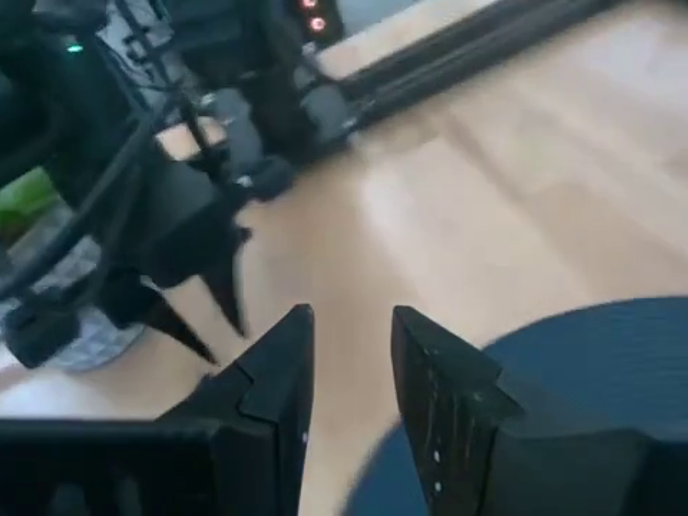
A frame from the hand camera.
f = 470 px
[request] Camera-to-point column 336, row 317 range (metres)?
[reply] Approximately 0.328 m.
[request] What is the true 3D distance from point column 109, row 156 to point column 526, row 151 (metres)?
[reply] Approximately 0.306 m.
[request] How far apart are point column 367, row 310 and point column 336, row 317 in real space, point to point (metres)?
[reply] Approximately 0.023 m.
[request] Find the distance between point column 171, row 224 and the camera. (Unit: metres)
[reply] Approximately 0.214 m.
